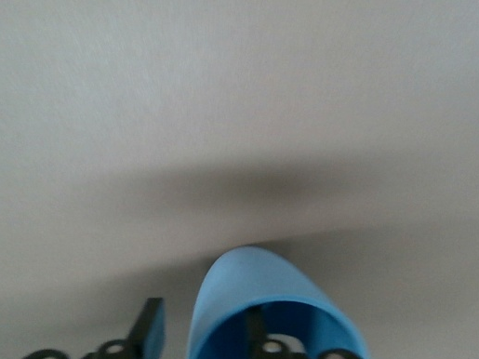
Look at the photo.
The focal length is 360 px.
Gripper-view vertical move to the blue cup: Up.
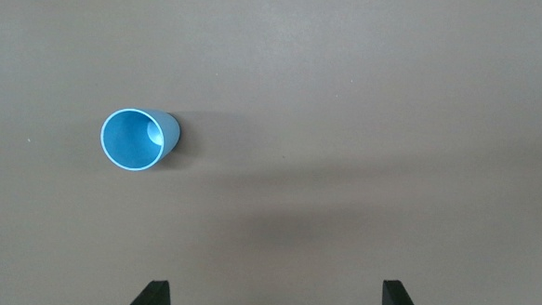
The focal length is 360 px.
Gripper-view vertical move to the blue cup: Up.
